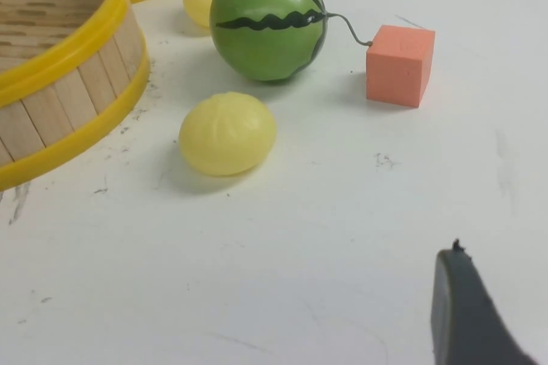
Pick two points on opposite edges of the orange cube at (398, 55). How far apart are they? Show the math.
Real size ≈ 5.0 cm
Opposite edges: (392, 104), (403, 27)
Size in the image = √((403 − 392)² + (104 − 27)²) = 78 px
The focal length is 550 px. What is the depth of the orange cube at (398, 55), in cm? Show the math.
Distance = focal length × real size ÷ size in the image = 550 × 5.0 ÷ 78 = 35.3 cm
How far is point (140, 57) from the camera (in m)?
0.382
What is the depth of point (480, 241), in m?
0.272
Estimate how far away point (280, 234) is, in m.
0.284
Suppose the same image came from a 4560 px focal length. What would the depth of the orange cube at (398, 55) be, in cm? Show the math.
Distance = focal length × real size ÷ size in the image = 4560 × 5.0 ÷ 78 = 292.3 cm
